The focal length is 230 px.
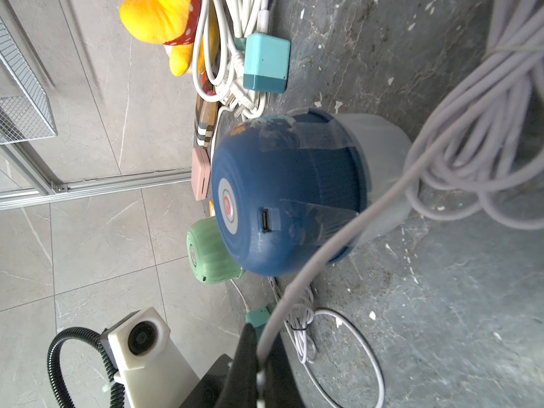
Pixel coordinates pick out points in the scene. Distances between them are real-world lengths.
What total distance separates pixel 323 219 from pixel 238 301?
0.538 m

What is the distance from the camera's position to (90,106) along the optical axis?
0.509 m

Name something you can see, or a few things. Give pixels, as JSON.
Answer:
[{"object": "white cable", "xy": [339, 240]}]

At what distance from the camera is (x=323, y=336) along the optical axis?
0.889 ft

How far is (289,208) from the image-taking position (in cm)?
9.9

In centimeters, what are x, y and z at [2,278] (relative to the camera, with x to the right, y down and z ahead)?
(-69.2, 18.0, 56.3)

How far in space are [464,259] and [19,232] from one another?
0.946 meters

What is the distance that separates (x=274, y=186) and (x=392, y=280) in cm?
13.5

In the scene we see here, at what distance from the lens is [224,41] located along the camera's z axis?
0.809 feet

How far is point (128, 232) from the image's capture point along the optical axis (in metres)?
0.708

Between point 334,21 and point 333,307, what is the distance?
24.5cm

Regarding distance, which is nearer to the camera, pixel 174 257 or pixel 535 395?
pixel 535 395

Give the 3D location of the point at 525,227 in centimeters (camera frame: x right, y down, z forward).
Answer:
(11.8, 1.0, 11.1)

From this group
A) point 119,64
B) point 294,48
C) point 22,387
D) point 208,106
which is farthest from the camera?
point 22,387

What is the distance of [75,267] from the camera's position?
2.050ft

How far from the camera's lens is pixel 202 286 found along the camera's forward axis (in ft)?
2.346

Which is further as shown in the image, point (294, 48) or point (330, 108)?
point (294, 48)

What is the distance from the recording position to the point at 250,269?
120mm
